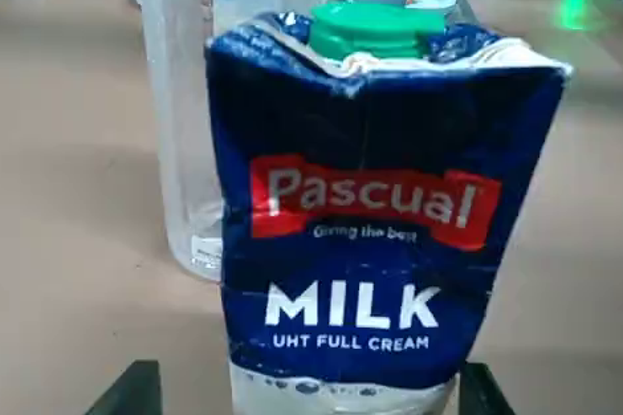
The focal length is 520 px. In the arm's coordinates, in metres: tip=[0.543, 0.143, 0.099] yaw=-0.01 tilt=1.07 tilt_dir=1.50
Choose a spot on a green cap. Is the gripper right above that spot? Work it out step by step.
Green cap: pixel (345, 28)
Spot straight below the gripper: (313, 369)
Error right in the picture: about 0.001 m
Error up in the picture: about 0.030 m
Picture right, in the arm's axes = (cos(yaw), sin(yaw)) = (cos(-0.01), sin(-0.01)) = (1.000, -0.010)
Picture up, in the arm's axes = (-sin(yaw), cos(yaw)) = (0.010, 1.000)
Move = error right * picture right + error up * picture up = 0.001 * (1.000, -0.010) + 0.030 * (0.010, 1.000) = (0.001, 0.030) m
New position = tip + move = (0.543, 0.143) + (0.001, 0.030) = (0.544, 0.173) m
Distance to move = sqrt(0.001^2 + 0.030^2) = 0.030 m
Lined up (within 0.02 m)? 0.030 >= 0.02, so no
